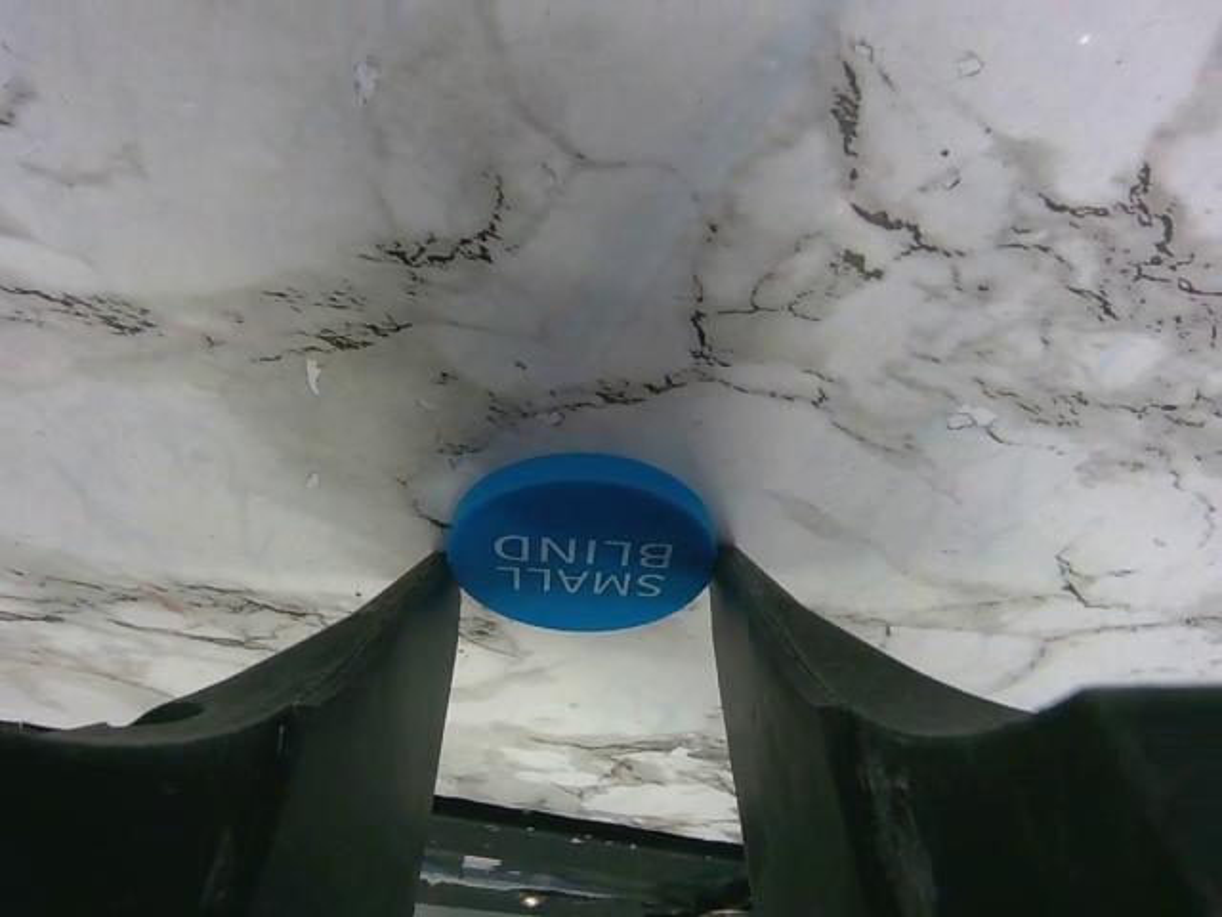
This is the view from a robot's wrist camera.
Query: In the real world, how wide is the round blue plastic disc (centimeters)? Tell me briefly.
Result: Approximately 4.7 cm.
Query: The round blue plastic disc — depth (centimeters)? Answer in a sentence.
Result: I'd estimate 13.3 cm.
